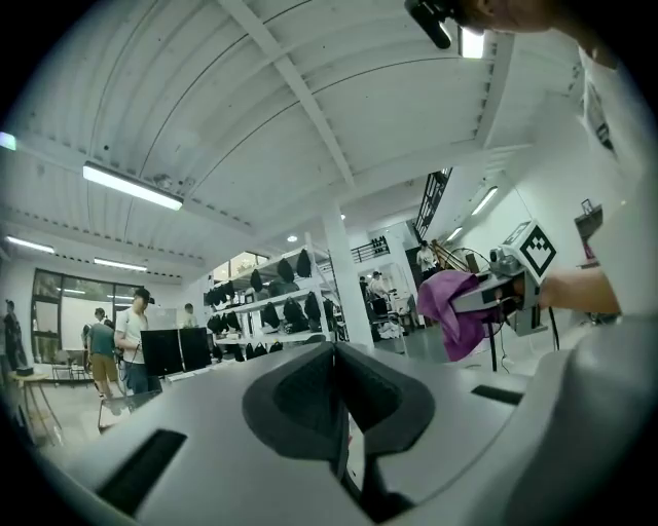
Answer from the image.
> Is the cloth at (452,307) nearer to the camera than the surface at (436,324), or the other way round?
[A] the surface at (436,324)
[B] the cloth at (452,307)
B
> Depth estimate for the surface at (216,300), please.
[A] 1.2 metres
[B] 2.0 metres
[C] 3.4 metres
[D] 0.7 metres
B
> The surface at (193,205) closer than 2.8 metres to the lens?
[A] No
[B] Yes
B
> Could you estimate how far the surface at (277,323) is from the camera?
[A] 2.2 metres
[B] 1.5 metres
B
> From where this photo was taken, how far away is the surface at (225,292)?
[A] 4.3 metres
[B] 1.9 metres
B
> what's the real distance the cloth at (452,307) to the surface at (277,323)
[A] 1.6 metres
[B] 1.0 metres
A
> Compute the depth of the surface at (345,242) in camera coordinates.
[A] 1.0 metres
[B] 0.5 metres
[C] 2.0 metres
C
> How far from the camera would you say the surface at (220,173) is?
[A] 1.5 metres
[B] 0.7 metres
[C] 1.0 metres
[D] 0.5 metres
A
